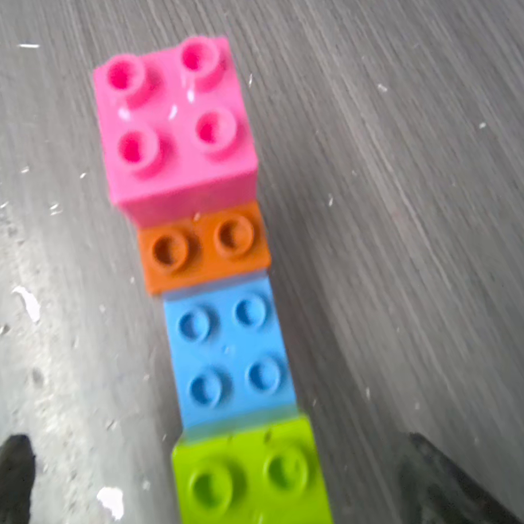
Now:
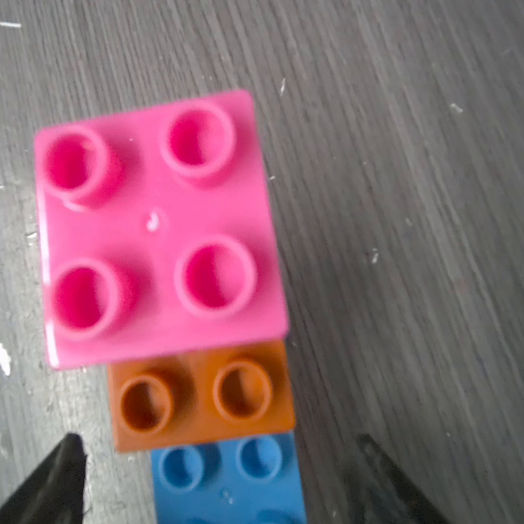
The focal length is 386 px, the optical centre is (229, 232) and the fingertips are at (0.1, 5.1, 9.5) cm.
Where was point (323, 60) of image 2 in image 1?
[279, 59]
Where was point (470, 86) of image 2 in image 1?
[391, 71]
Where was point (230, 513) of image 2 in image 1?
[230, 360]
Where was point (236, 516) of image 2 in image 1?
[234, 361]
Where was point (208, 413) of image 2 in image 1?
[211, 257]
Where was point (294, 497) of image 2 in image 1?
[276, 345]
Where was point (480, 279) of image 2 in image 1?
[411, 210]
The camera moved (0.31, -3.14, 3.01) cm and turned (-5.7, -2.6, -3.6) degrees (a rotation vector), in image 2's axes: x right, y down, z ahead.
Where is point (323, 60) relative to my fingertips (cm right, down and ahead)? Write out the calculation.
In image 1: (279, 59)
Lens distortion: small, but non-square pixels can throw off triangulation
Estimated depth ≈ 13.2 cm
Right of the camera ≈ 3.2 cm
Down from the camera ≈ -5.5 cm
From the fingertips = (right, down, depth) − fingertips = (3.2, -5.5, 13.2) − (0.1, 5.1, 9.5) = (3.1, -10.6, 3.7) cm
Between the fingers? no
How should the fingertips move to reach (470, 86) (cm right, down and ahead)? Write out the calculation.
In image 1: (391, 71)
Lens distortion: small, but non-square pixels can throw off triangulation
Estimated depth ≈ 12.5 cm
Right of the camera ≈ 7.8 cm
Down from the camera ≈ -4.4 cm
From the fingertips = (right, down, depth) − fingertips = (7.8, -4.4, 12.5) − (0.1, 5.1, 9.5) = (7.7, -9.5, 3.0) cm
Between the fingers? no
